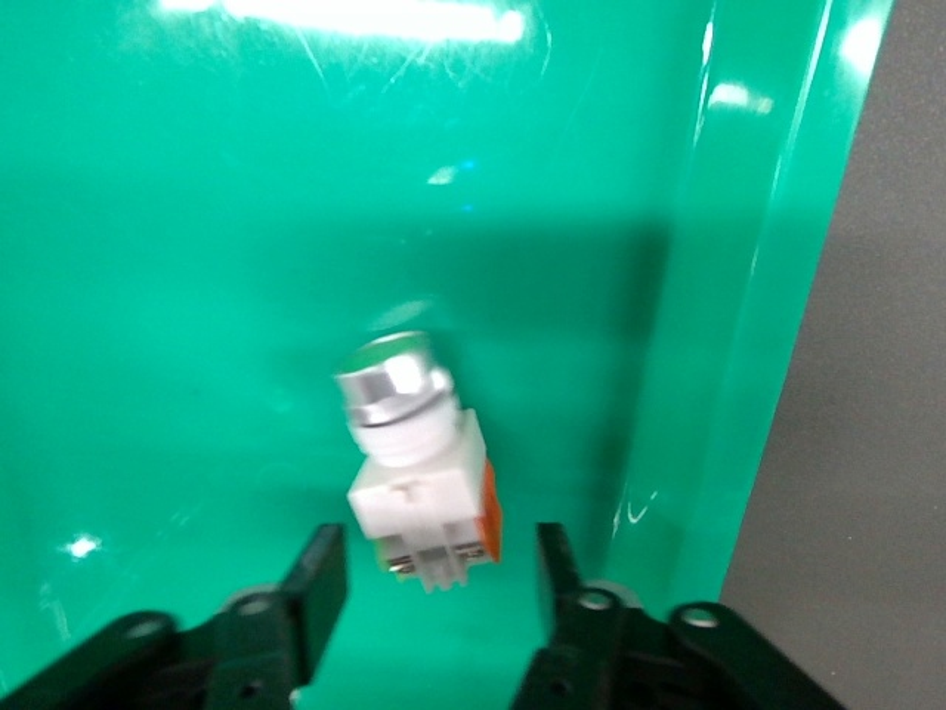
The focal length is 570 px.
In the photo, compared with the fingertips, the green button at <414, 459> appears higher.
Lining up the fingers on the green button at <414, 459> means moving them 0.2 inches to the left and 1.6 inches up.
